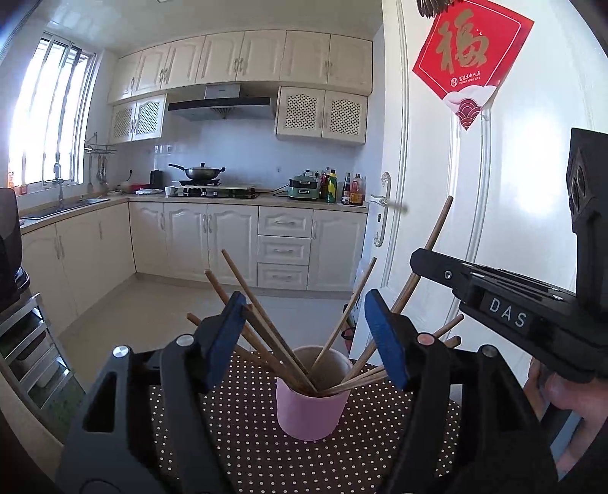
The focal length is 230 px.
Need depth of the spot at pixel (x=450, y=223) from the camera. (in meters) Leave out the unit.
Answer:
0.44
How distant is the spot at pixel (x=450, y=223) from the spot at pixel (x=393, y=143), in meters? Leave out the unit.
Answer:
0.35
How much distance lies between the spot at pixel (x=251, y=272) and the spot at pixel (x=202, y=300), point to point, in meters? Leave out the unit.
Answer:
0.44
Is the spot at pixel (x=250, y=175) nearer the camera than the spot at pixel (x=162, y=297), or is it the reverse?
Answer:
spot at pixel (x=162, y=297)
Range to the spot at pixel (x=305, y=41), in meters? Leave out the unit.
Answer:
1.46
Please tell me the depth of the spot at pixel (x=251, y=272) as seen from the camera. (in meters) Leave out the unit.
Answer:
1.78
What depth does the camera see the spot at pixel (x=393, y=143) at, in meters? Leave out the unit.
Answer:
0.67
